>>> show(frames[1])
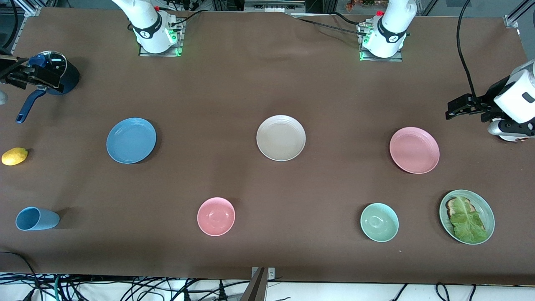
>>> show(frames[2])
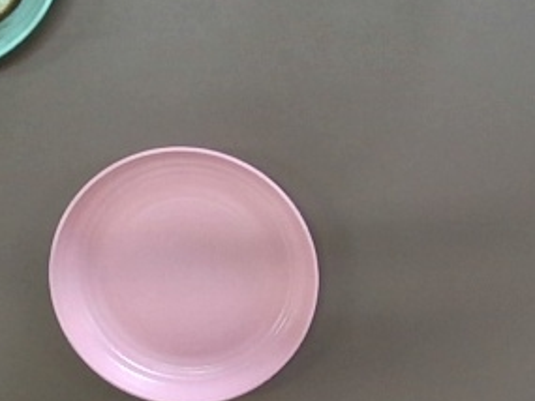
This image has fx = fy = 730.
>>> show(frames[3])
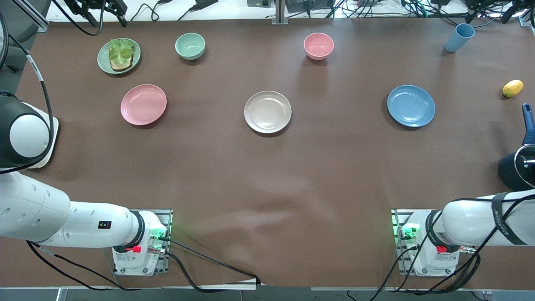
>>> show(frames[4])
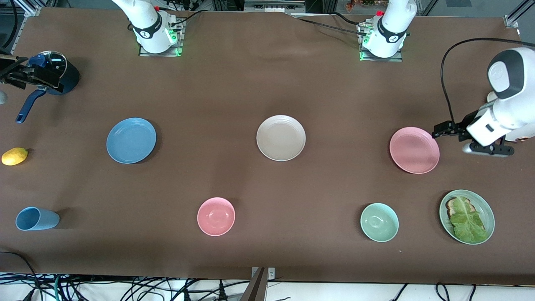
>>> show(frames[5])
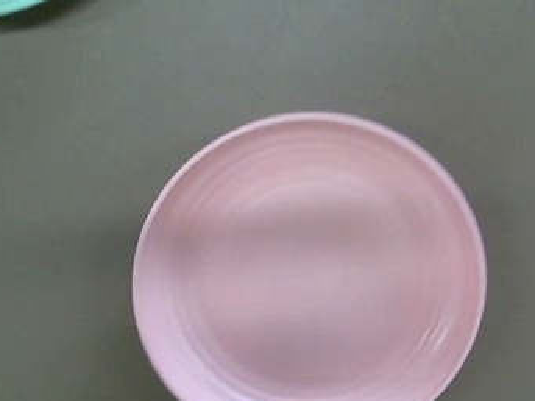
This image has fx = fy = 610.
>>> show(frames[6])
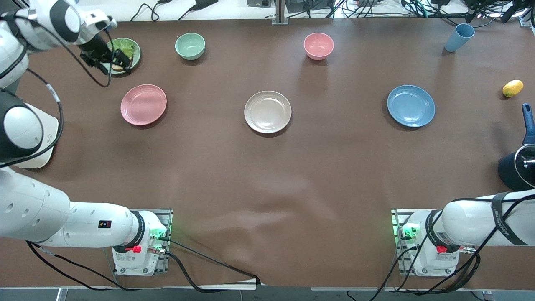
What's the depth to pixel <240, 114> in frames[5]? 13.8 inches
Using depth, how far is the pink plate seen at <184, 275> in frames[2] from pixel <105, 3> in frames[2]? 8.2 inches
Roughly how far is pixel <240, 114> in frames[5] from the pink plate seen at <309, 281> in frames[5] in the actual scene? 4.2 inches
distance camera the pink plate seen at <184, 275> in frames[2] 22.2 inches
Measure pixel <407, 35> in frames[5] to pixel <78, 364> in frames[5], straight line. 10.8 inches
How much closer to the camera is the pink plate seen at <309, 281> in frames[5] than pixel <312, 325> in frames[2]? 8.1 inches
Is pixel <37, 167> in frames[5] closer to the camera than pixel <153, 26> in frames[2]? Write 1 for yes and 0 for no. 1
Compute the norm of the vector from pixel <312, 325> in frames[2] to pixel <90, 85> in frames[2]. 9.7 inches
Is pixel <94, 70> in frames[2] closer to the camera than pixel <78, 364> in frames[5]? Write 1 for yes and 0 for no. 0
